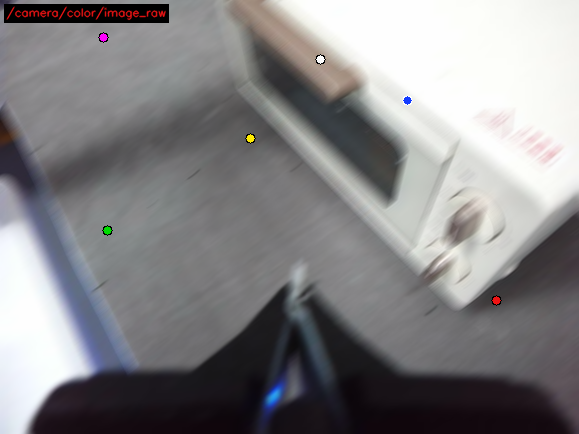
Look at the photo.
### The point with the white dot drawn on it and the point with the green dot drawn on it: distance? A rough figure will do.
~0.31m

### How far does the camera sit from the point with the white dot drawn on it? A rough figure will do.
~0.28m

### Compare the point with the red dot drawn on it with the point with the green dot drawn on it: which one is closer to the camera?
the point with the red dot drawn on it

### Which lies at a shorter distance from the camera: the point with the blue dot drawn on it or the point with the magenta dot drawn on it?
the point with the blue dot drawn on it

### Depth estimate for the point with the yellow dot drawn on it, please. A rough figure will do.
~0.51m

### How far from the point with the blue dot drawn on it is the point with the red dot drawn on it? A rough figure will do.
~0.24m

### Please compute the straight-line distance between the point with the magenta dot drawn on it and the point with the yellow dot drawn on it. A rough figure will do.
~0.31m

